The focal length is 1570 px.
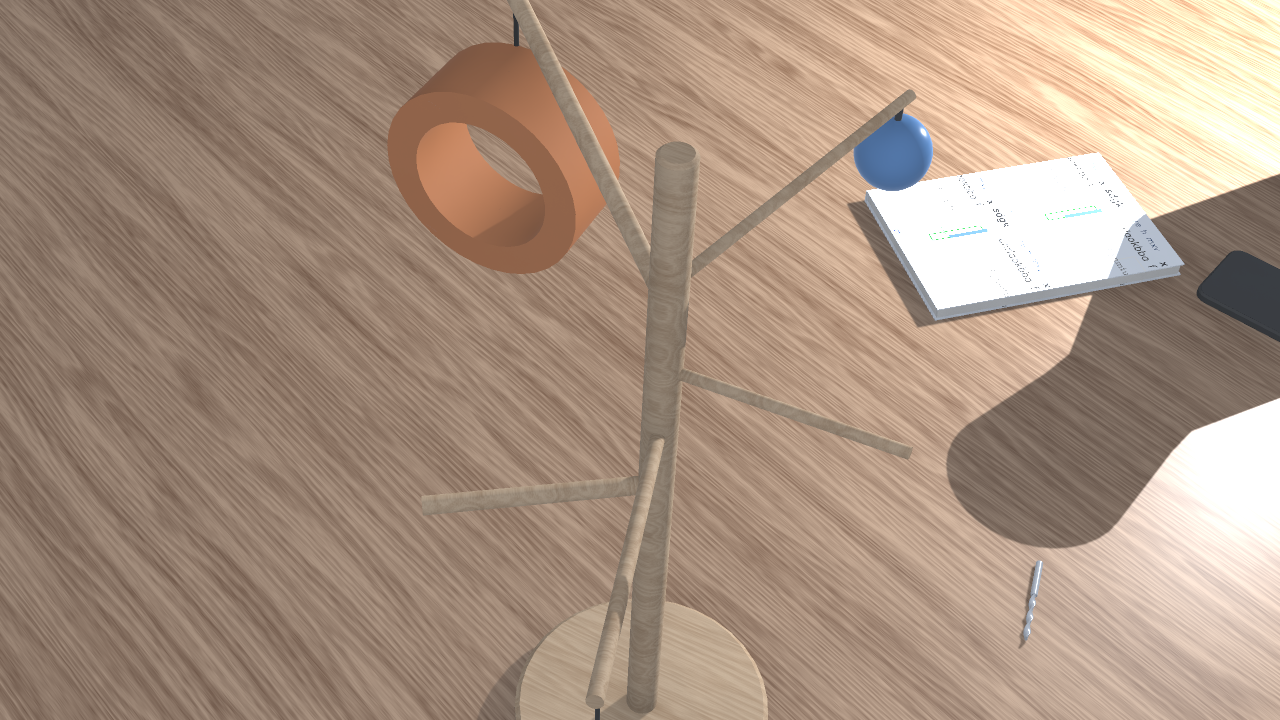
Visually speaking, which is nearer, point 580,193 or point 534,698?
point 580,193

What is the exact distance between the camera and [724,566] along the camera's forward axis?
104.5 centimetres

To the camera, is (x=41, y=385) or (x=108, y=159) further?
(x=108, y=159)

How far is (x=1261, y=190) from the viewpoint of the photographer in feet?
4.396

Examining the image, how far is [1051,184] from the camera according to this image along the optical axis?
51.84 inches

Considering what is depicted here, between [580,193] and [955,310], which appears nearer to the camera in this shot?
[580,193]

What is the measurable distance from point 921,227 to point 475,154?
0.526 metres

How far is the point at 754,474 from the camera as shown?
1101 mm

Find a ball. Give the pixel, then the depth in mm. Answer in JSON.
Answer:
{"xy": [895, 154], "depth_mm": 776}

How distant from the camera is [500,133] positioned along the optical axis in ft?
2.520

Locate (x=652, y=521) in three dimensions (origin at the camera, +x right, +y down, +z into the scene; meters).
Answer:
(0.006, 0.084, 0.814)

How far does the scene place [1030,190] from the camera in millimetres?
1310

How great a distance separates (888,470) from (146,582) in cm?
50.8

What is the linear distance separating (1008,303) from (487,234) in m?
0.542

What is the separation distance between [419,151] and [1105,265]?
2.149 ft

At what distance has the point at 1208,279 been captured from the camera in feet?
4.091

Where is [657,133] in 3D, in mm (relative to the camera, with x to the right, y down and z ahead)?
(15, -197, 1366)

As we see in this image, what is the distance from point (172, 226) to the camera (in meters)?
1.260
